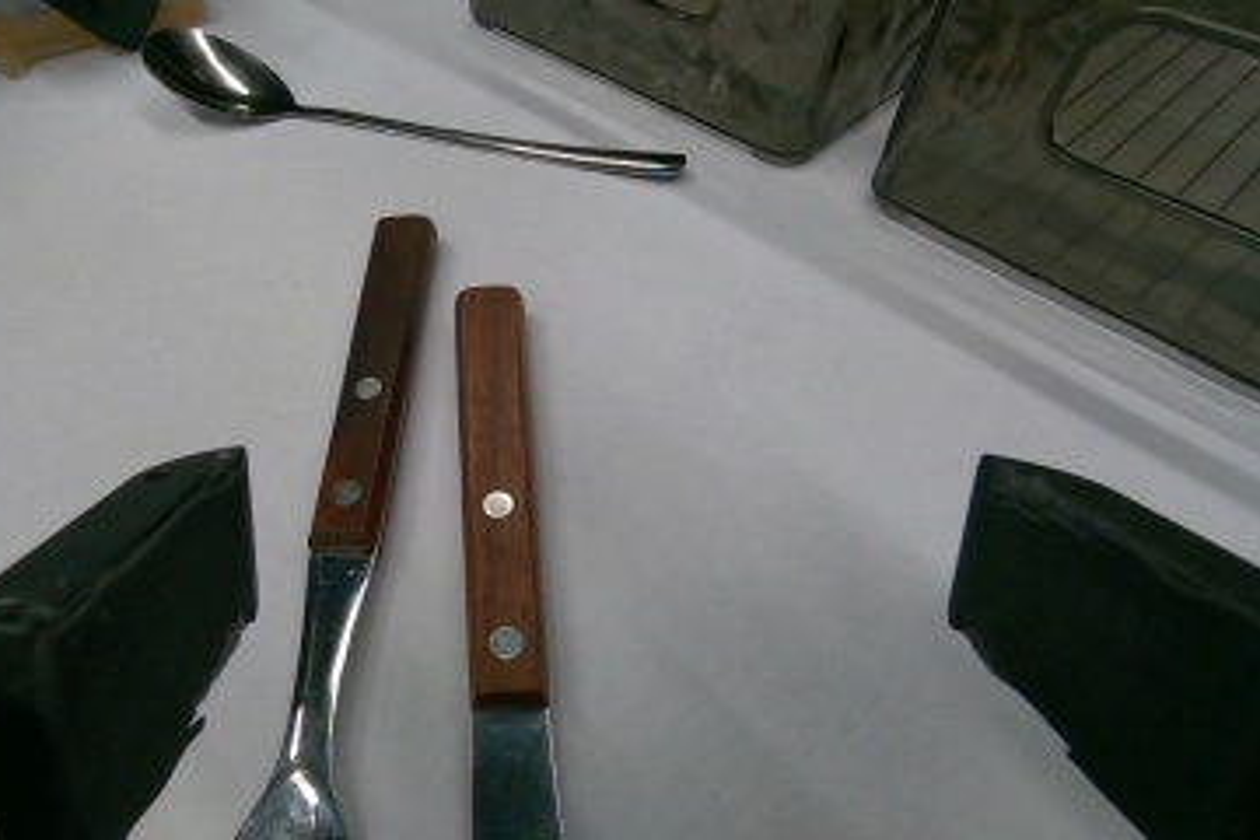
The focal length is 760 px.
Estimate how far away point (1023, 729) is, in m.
0.121
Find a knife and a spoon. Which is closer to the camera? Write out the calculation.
Knife: at (516, 803), depth ~ 11.6 cm
Spoon: at (197, 61), depth ~ 24.9 cm
Compare the depths: 11.6 < 24.9
Closer to the camera: knife
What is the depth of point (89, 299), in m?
0.202
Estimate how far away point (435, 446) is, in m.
0.165
